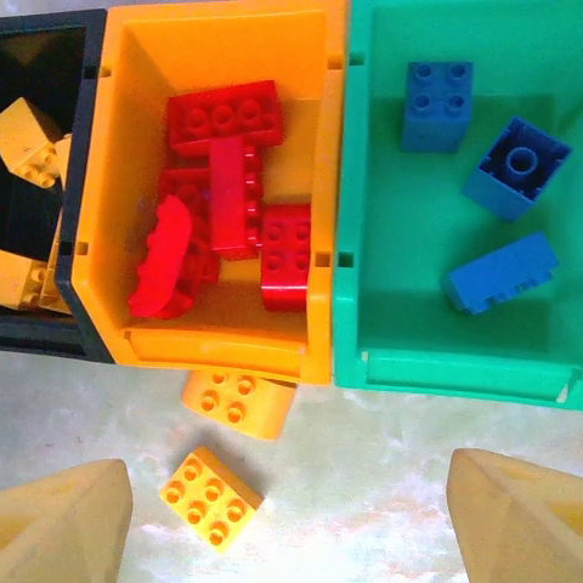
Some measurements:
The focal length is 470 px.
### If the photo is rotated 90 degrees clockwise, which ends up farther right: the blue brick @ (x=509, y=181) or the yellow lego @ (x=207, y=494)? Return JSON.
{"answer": "the blue brick"}

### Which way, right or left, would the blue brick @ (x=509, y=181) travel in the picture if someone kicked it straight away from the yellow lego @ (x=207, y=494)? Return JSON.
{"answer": "right"}

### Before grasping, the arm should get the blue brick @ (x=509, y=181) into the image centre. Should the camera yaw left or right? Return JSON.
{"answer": "right"}

